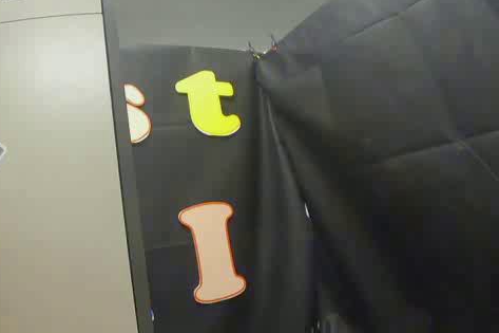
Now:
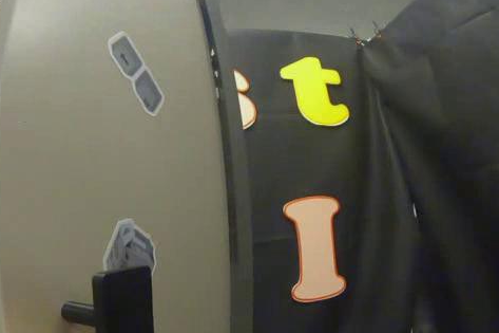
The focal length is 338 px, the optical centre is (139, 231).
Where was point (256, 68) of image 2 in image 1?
[153, 82]
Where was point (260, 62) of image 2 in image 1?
[156, 77]
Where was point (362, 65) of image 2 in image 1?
[255, 76]
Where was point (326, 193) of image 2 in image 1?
[219, 199]
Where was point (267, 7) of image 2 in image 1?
[168, 24]
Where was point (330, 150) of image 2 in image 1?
[222, 158]
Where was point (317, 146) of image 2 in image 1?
[209, 155]
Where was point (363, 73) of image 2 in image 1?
[256, 84]
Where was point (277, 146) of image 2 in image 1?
[170, 156]
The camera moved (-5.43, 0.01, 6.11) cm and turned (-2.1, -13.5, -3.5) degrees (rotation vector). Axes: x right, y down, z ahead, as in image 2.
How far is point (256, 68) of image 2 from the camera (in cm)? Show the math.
Same point in image 1: (153, 82)
Lens distortion: too large to triangulate
Estimated depth ≈ 85.2 cm
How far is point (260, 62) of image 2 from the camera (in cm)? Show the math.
Same point in image 1: (156, 77)
Lens distortion: too large to triangulate
Estimated depth ≈ 85.3 cm
